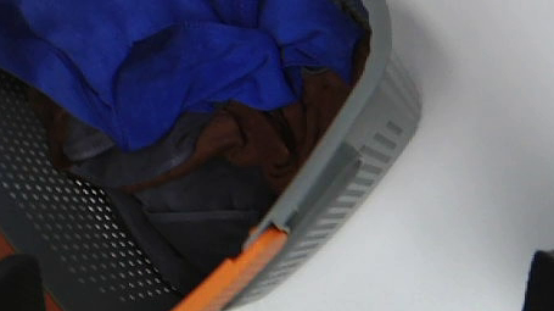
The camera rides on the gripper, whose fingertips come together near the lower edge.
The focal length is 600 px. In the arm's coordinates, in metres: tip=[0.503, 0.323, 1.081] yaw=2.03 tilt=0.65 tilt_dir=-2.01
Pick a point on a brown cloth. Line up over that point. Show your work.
Brown cloth: at (264, 134)
Going straight down, the gripper lands at: (480, 245)
Error right in the image ≈ -0.148 m
Error up in the image ≈ 0.079 m
Image right, in the arm's axes = (cos(yaw), sin(yaw)) = (cos(2.03), sin(2.03)) = (-0.443, 0.896)
Image up, in the arm's axes = (-sin(yaw), cos(yaw)) = (-0.896, -0.443)
Move = error right · image right + error up · image up = -0.148 · (-0.443, 0.896) + 0.079 · (-0.896, -0.443) = (-0.005, -0.168) m
Target = tip + move = (0.503, 0.323) + (-0.005, -0.168) = (0.498, 0.155) m
Distance to move = √((-0.005)² + (-0.168)²) = 0.168 m
Lined up to begin with (within 0.02 m)? 0.168 ≥ 0.02, so no
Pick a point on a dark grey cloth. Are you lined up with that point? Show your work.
Dark grey cloth: at (191, 204)
Going straight down, the gripper lands at: (480, 245)
Error right in the image ≈ -0.196 m
Error up in the image ≈ 0.026 m
Image right, in the arm's axes = (cos(yaw), sin(yaw)) = (cos(2.03), sin(2.03)) = (-0.443, 0.896)
Image up, in the arm's axes = (-sin(yaw), cos(yaw)) = (-0.896, -0.443)
Move = error right · image right + error up · image up = -0.196 · (-0.443, 0.896) + 0.026 · (-0.896, -0.443) = (0.064, -0.187) m
Target = tip + move = (0.503, 0.323) + (0.064, -0.187) = (0.567, 0.136) m
Distance to move = √(0.064² + (-0.187)²) = 0.198 m
Lined up (within 0.02 m)? 0.198 ≥ 0.02, so no
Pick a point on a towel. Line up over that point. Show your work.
Towel: at (130, 9)
Going straight down, the gripper lands at: (480, 245)
Error right in the image ≈ -0.260 m
Error up in the image ≈ 0.183 m
Image right, in the arm's axes = (cos(yaw), sin(yaw)) = (cos(2.03), sin(2.03)) = (-0.443, 0.896)
Image up, in the arm's axes = (-sin(yaw), cos(yaw)) = (-0.896, -0.443)
Move = error right · image right + error up · image up = -0.260 · (-0.443, 0.896) + 0.183 · (-0.896, -0.443) = (-0.049, -0.314) m
Target = tip + move = (0.503, 0.323) + (-0.049, -0.314) = (0.454, 0.009) m
Distance to move = √((-0.049)² + (-0.314)²) = 0.318 m
Lined up to begin with (within 0.02 m)? 0.318 ≥ 0.02, so no
